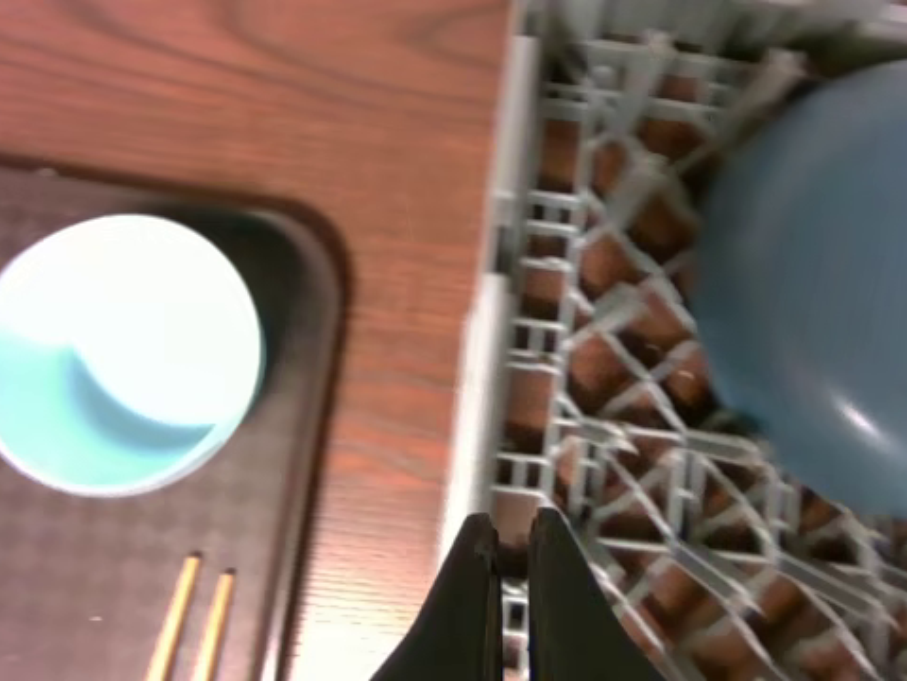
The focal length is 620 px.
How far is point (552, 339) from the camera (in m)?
0.32
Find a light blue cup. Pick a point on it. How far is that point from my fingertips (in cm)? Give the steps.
Where the fingertips would meet: pixel (520, 562), depth ~ 9.5 cm
Light blue cup: pixel (114, 347), depth ~ 30.3 cm
Ahead = object depth - fingertip depth = 30.3 - 9.5 = 20.8 cm
Right of the fingertips ~ -20.3 cm
Down from the fingertips ~ -3.0 cm
Straight-line distance = sqrt(ahead**2 + right**2 + down**2) = sqrt(20.8**2 + (-20.3)**2 + (-3.0)**2) = 29.2 cm
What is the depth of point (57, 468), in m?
0.27
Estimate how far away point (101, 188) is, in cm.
31.9
